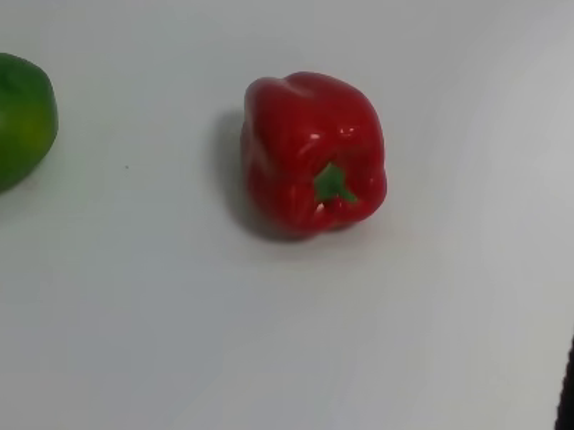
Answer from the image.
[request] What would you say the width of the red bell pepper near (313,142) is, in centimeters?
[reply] 7 cm.
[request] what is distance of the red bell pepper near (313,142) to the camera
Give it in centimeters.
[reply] 43 cm.
